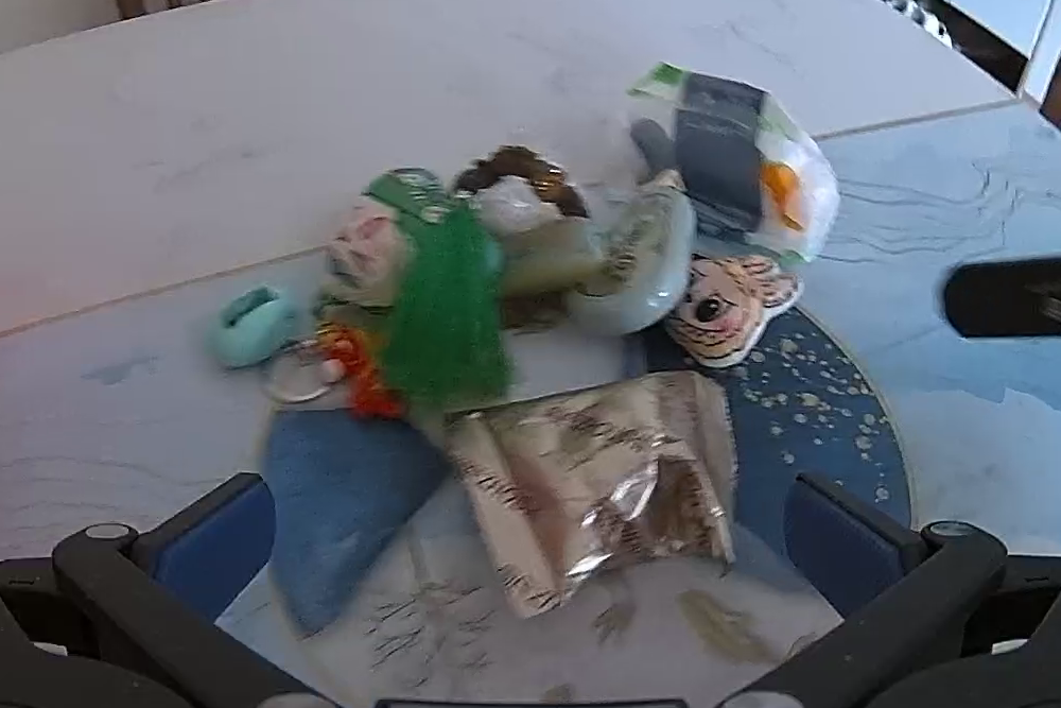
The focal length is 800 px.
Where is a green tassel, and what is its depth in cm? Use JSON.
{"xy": [441, 356], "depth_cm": 28.2}
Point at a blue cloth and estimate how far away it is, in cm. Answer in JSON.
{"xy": [347, 481], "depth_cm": 27.1}
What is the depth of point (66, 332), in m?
0.310
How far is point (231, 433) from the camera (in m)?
0.282
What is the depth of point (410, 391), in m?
0.283
